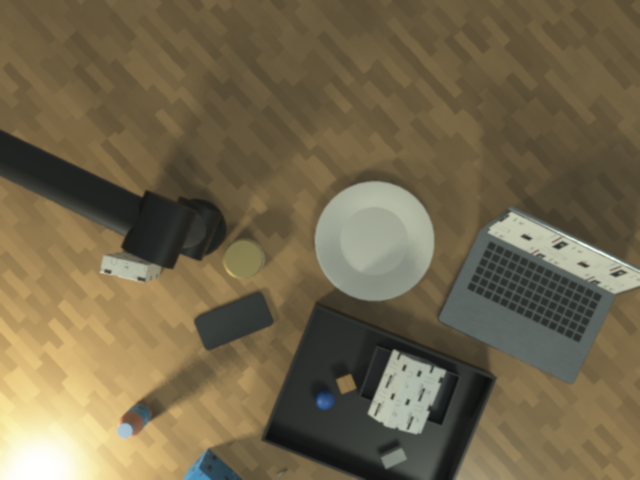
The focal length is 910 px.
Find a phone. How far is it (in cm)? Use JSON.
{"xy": [233, 321], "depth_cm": 191.4}
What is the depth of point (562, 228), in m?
1.918
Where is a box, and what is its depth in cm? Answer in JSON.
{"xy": [406, 392], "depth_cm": 182.4}
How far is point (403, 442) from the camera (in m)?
1.925
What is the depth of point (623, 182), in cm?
191.5
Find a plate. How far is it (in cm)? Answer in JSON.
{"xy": [374, 241], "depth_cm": 191.4}
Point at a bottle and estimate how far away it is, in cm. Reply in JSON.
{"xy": [134, 420], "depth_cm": 180.4}
